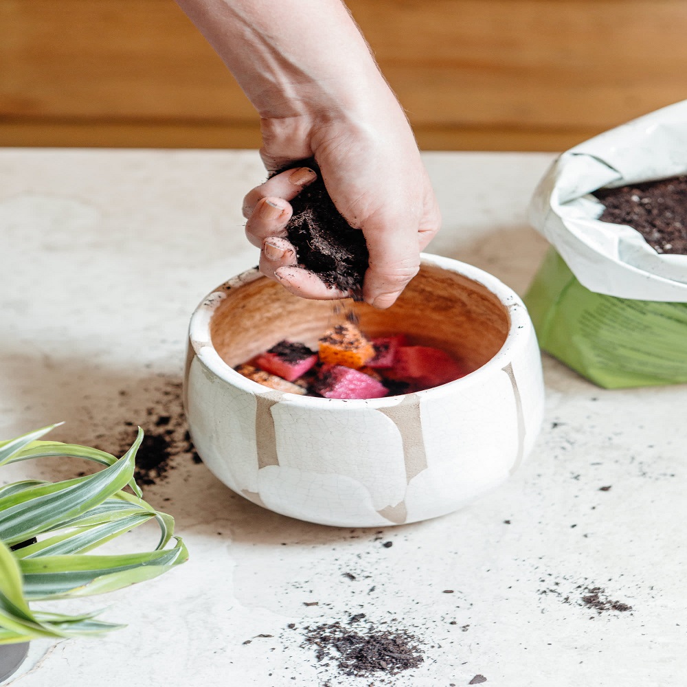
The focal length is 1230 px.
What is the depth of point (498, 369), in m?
0.599
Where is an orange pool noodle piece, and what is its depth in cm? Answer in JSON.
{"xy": [345, 347], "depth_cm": 68.7}
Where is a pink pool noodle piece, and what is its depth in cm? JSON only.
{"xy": [426, 366], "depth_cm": 69.8}
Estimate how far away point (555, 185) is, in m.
0.745
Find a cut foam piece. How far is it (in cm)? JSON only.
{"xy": [347, 384], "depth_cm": 65.6}
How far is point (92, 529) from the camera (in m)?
0.561
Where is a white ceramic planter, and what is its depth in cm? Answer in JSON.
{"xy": [376, 431], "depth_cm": 58.1}
